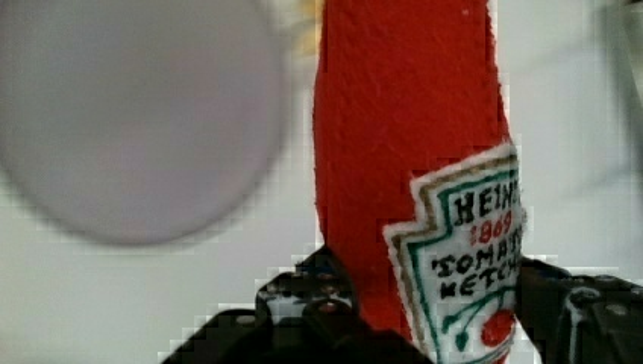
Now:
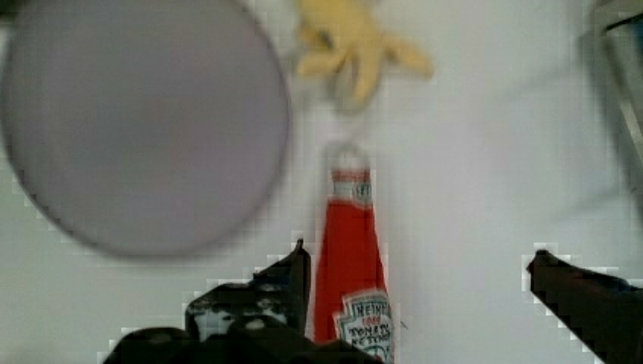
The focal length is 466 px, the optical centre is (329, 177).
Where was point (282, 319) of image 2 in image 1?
on the gripper
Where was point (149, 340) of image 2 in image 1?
on the gripper
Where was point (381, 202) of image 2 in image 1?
hidden
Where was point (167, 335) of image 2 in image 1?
on the gripper
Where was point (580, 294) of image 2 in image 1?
on the gripper
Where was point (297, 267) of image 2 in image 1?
on the gripper
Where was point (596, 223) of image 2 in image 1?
[611, 201]
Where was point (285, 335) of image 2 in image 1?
on the gripper
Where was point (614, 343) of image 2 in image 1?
on the gripper
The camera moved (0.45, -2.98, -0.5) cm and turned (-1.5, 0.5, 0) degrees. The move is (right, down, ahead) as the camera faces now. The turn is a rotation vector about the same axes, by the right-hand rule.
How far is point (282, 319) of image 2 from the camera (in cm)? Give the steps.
In image 1: it moves with the camera, so can't triangulate
Depth ≈ 10.8 cm
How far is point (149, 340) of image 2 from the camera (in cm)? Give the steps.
In image 1: it moves with the camera, so can't triangulate
Depth ≈ 9.5 cm
